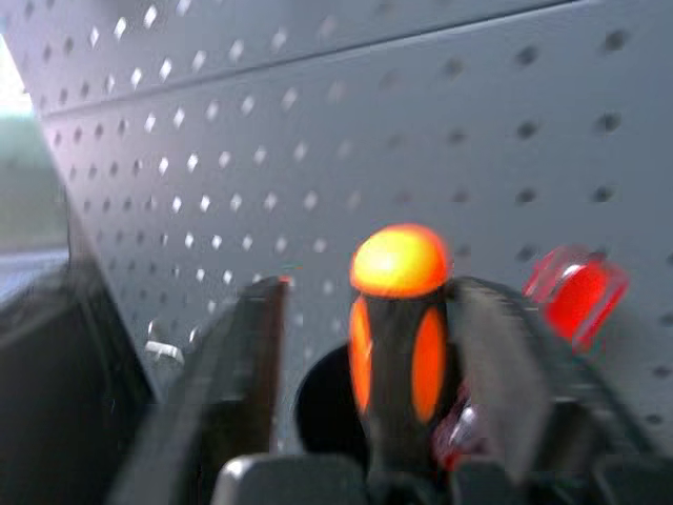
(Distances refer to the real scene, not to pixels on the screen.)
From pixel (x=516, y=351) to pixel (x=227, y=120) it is 0.181 meters.
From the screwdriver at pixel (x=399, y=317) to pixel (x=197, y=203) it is 0.177 meters.
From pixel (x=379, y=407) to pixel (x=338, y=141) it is 0.123 meters.
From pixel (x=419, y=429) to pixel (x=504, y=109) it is 0.119 meters.
